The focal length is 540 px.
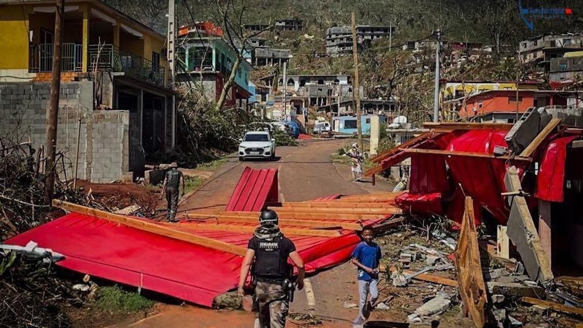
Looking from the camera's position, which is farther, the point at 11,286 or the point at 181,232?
the point at 181,232

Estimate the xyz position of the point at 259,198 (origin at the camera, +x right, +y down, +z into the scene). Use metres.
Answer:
(-0.85, 0.94, 14.44)

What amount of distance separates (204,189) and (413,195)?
9.48 meters

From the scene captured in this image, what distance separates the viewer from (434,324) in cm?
707

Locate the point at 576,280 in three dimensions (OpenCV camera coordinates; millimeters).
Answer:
(4683, 1913, 8805)

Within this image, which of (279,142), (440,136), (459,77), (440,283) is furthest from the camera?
(459,77)

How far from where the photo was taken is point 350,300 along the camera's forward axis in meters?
8.12

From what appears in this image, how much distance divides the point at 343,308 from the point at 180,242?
301cm

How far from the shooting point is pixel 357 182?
22.2 metres

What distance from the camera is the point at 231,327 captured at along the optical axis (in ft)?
22.4

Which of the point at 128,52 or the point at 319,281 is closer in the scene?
the point at 319,281

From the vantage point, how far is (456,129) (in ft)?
38.3

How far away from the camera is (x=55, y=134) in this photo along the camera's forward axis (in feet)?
39.0

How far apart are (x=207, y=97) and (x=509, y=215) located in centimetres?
2754

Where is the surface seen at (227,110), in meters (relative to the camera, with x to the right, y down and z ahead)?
(-4.31, -3.62, 36.22)

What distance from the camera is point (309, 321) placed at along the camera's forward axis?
7.11 metres

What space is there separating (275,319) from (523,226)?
4.90 meters

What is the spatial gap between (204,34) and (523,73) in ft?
98.4

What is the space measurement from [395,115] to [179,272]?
155ft

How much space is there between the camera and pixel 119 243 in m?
8.93

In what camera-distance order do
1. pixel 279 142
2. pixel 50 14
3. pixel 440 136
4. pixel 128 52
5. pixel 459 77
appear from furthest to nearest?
1. pixel 459 77
2. pixel 279 142
3. pixel 128 52
4. pixel 50 14
5. pixel 440 136

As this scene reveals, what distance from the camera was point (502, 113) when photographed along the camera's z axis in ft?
94.9

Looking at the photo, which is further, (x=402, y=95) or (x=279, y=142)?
(x=402, y=95)
